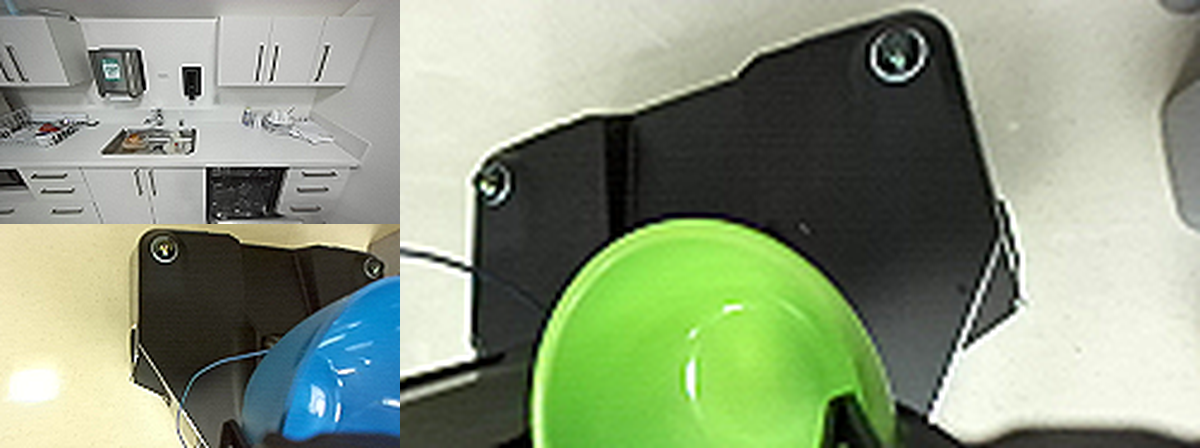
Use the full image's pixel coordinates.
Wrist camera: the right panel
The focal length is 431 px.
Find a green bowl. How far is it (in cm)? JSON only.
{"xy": [712, 345], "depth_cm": 17.1}
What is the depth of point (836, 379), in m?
0.154
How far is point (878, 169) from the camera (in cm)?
41.7
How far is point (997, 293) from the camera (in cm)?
38.9
